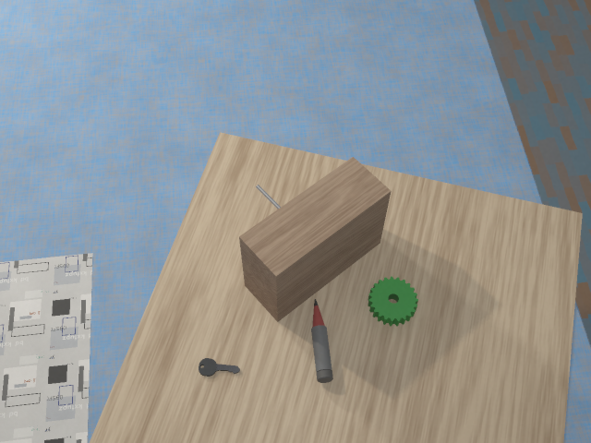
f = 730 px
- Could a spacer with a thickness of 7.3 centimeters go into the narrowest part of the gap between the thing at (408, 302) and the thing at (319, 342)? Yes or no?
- No
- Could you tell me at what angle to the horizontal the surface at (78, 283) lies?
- 0°
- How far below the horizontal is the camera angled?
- 58°
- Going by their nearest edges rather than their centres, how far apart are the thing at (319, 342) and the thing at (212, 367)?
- 7.6 centimeters
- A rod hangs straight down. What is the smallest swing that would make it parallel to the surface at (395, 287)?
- 90°
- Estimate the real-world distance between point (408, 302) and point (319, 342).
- 10.6 centimeters
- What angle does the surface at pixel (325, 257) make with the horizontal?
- 90°
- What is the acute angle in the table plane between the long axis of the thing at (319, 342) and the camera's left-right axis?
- 84°
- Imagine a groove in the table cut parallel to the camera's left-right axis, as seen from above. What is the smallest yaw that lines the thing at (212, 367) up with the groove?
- 6°
